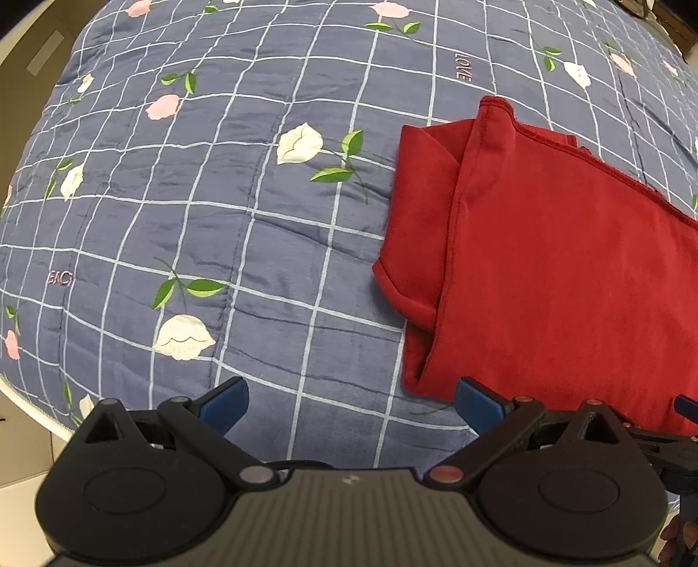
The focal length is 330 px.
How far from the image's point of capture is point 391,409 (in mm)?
242

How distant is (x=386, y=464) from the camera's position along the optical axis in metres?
0.24

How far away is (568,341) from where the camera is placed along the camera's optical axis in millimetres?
227

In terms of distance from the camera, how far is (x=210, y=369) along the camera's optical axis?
0.25 metres

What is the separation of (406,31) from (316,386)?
0.41 metres

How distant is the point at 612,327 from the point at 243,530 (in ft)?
1.04

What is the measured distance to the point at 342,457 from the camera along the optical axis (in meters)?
0.24

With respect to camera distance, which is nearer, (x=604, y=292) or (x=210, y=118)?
(x=604, y=292)

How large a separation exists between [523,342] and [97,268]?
40.8 cm

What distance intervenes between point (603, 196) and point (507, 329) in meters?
0.18

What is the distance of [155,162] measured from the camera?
0.28m

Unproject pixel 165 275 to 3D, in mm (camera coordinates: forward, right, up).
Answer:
(260, -168, 25)

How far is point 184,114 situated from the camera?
0.927 ft

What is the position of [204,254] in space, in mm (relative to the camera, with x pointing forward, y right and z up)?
(261, -127, 43)

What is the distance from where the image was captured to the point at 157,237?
0.27 m

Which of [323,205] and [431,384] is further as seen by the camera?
[323,205]

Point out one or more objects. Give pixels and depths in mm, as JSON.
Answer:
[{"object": "blue floral quilted bed", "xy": [218, 196], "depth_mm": 267}]

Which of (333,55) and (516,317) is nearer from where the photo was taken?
(516,317)
